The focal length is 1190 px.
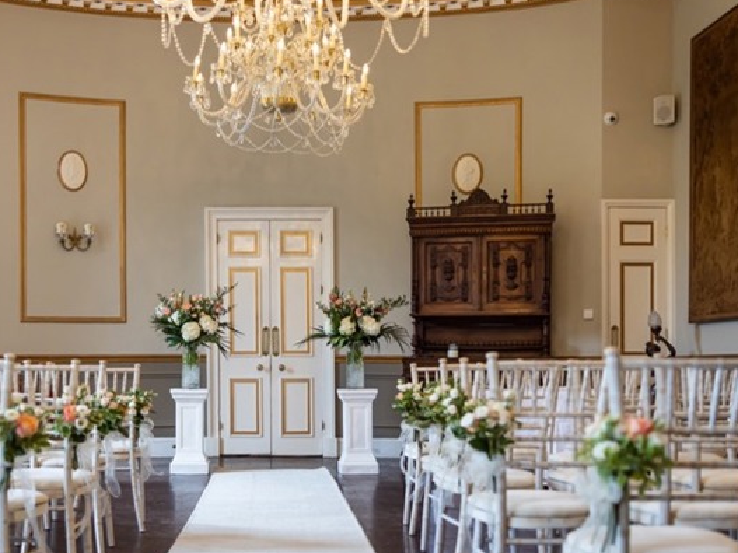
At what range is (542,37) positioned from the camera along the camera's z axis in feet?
37.7

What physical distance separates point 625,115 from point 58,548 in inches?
279

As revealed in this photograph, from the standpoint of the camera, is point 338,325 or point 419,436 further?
point 338,325

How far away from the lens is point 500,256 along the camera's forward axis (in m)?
11.0

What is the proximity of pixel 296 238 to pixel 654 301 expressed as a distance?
3.47 meters

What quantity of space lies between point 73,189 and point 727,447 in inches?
311

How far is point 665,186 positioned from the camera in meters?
11.3

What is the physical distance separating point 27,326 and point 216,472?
2.39 metres

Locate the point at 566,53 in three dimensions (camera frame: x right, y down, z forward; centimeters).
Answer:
(187, -211, 1138)

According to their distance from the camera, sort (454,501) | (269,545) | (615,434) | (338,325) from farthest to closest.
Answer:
(338,325)
(454,501)
(269,545)
(615,434)

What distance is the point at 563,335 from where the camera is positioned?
11.3 m

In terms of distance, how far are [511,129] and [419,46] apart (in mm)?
1234

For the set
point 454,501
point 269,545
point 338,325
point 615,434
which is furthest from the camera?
point 338,325

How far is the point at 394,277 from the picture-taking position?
1184 centimetres

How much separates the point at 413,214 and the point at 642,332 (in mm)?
2372

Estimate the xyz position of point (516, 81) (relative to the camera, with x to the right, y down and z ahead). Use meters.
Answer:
(1.42, -1.88, 11.57)

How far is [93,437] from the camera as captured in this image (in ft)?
17.3

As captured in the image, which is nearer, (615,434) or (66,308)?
(615,434)

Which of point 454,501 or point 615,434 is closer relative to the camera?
point 615,434

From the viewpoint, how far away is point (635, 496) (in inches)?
132

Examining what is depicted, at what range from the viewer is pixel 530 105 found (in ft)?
37.8

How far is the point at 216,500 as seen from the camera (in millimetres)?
8377

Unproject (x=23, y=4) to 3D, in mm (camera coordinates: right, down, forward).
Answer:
(-3322, -2611, 11120)
